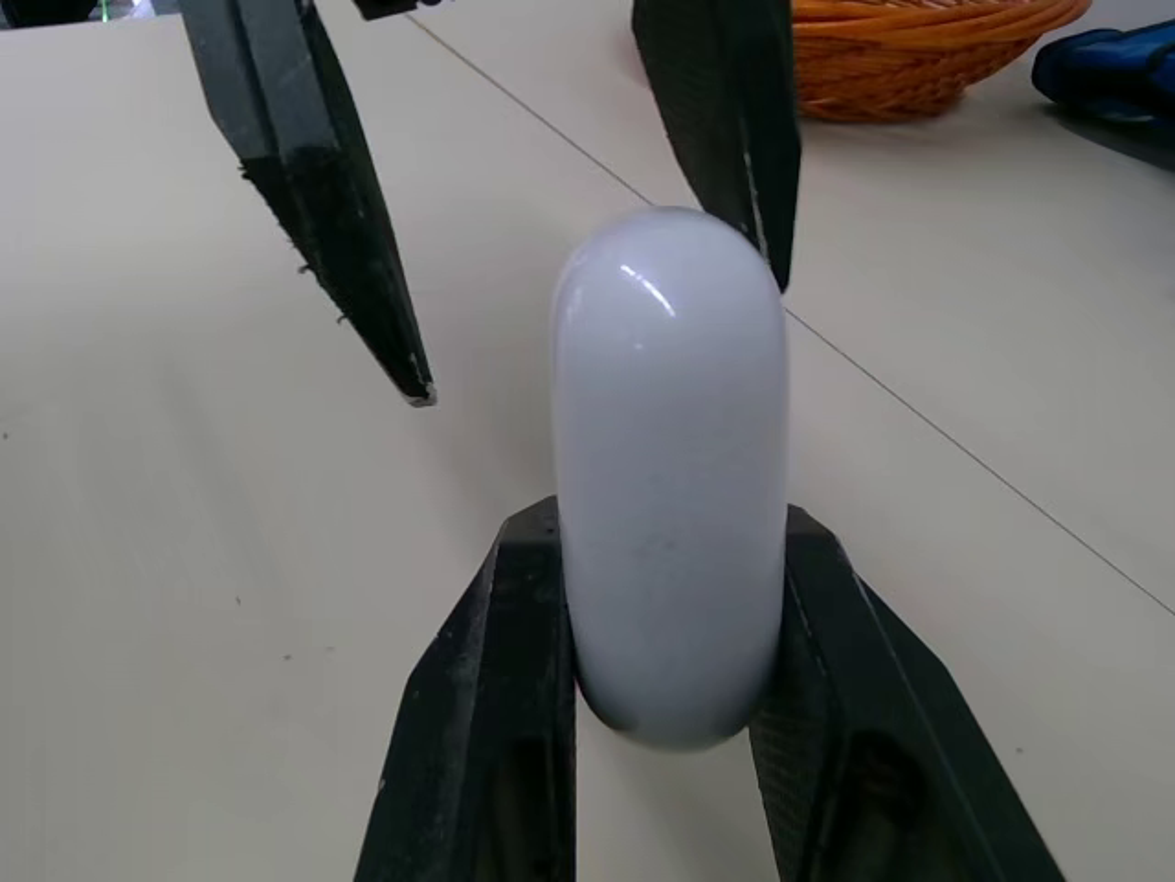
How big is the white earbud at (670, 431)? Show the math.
Real size ≈ 5.1 cm
Endpoints: (670, 210), (670, 746)
Size in the image = 746 − 210 = 536 px
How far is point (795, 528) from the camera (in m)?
0.078
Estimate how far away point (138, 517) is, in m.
0.194
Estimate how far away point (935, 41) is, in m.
0.357
